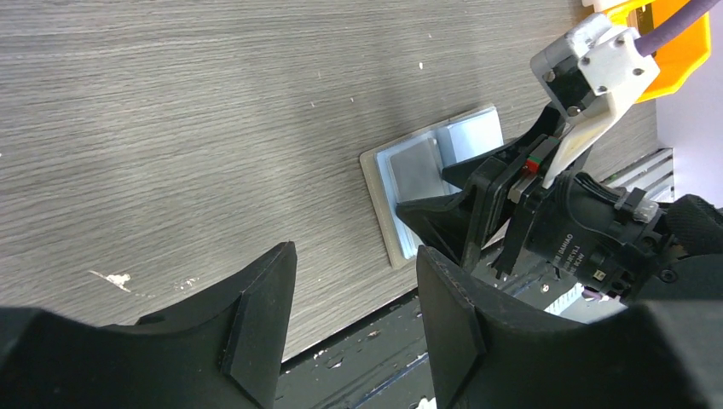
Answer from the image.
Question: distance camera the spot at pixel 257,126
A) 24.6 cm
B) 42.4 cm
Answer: A)

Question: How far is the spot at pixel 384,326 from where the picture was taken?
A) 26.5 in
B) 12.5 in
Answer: B)

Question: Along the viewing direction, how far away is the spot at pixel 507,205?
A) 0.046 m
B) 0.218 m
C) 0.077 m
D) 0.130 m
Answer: B)

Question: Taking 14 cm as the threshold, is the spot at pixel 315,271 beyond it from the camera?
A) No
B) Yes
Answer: B)

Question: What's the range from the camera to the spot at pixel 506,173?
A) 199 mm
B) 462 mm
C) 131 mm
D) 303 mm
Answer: A)

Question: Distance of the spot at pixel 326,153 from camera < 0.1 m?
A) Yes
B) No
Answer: B)

